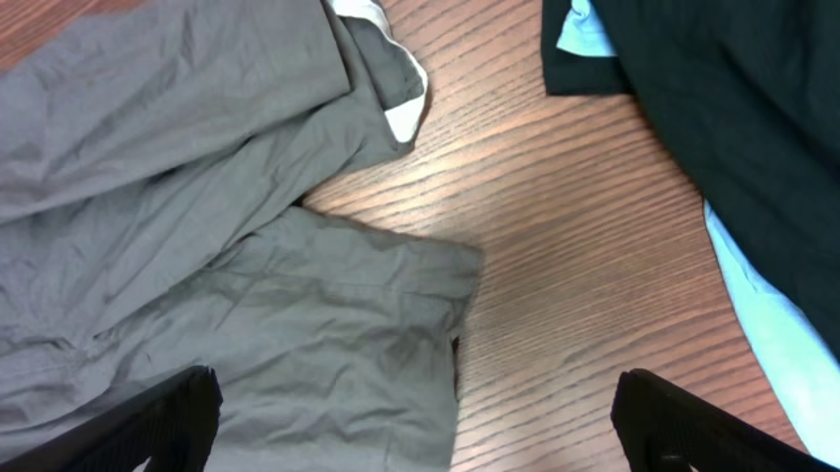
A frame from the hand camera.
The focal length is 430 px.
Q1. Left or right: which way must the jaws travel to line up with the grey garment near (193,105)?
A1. Left.

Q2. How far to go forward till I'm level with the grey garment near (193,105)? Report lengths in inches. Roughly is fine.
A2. About 9 inches.

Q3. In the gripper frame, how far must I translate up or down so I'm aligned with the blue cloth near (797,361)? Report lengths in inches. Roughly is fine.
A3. 4 inches down.

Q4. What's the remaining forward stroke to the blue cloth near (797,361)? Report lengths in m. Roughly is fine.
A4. About 0.14 meters.

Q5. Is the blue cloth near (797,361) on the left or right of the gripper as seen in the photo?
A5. Right.

